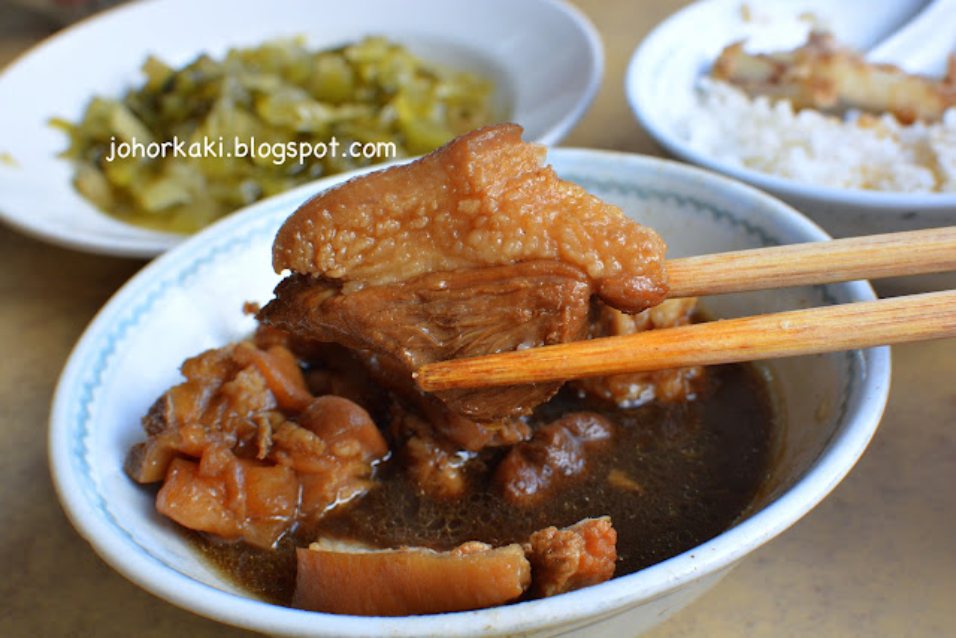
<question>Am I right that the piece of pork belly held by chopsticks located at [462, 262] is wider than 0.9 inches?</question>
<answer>Yes</answer>
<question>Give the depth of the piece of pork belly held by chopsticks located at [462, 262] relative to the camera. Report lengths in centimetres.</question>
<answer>18.3 centimetres</answer>
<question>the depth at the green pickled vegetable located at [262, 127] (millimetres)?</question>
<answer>338 millimetres</answer>
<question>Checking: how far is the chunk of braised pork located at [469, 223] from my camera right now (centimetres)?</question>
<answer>18.2 centimetres</answer>
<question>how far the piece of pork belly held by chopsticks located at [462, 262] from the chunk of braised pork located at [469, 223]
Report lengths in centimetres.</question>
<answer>0.6 centimetres</answer>
